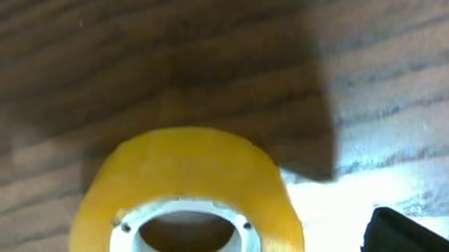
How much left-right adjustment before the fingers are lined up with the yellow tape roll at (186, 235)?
right 0.4cm

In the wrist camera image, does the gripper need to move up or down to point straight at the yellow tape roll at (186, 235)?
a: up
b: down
b

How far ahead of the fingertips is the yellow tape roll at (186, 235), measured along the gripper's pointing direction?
1.4cm

